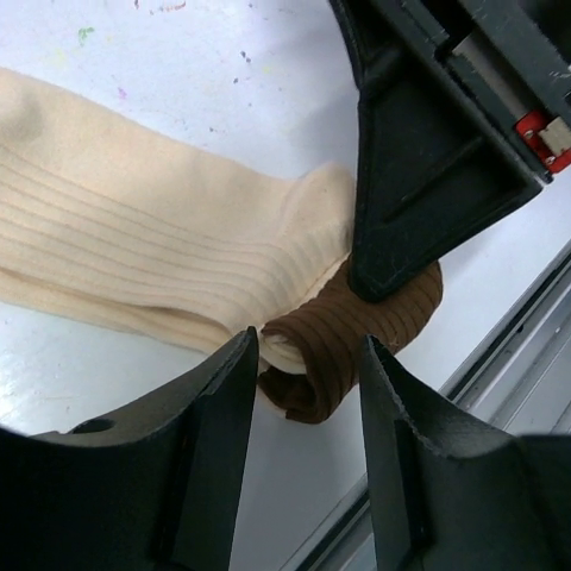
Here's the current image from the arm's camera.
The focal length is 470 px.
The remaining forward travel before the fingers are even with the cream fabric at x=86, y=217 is 4.8 cm.
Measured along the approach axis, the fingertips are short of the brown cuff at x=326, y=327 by 1.3 cm.
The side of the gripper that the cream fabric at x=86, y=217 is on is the left.
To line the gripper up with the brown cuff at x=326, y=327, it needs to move 0.6 cm right.
